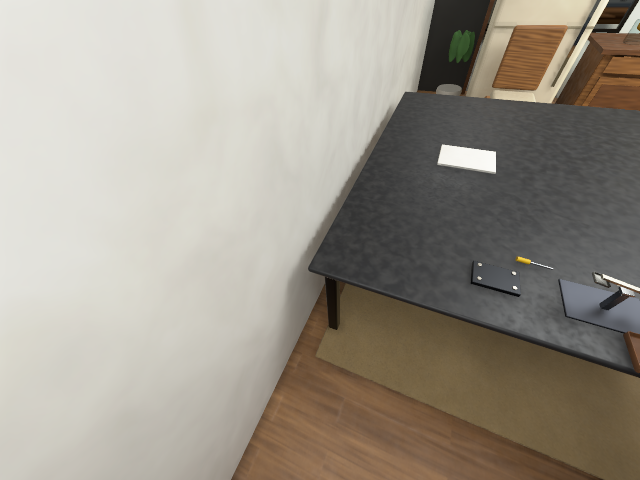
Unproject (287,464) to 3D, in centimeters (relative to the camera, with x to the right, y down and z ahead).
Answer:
(-16.4, 113.2, 132.4)

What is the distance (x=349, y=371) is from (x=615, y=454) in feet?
4.286

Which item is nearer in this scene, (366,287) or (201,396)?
(201,396)

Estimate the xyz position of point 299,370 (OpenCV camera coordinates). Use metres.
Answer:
(-0.126, 0.804, 1.617)

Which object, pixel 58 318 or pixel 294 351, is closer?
pixel 58 318

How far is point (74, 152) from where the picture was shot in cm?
39.8

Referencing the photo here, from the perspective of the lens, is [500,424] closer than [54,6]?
No

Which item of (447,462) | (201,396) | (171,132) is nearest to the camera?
(171,132)

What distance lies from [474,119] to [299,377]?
2.318 metres

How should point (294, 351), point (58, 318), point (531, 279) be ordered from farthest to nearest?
point (294, 351), point (531, 279), point (58, 318)

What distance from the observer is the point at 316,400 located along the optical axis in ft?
4.935

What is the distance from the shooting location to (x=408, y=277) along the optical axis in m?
1.154

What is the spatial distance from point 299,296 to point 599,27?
5.128m

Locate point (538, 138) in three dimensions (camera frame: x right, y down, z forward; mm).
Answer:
(1547, -718, 1859)

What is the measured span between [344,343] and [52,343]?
1479 millimetres

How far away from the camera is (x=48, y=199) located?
384mm

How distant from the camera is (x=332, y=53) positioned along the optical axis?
112.4 centimetres

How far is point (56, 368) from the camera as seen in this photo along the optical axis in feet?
1.480

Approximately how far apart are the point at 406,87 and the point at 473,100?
1.203 meters

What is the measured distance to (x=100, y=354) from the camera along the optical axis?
0.517 meters

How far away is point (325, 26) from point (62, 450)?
1.415 m

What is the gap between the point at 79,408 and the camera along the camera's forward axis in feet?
1.660

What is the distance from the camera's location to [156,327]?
2.060ft
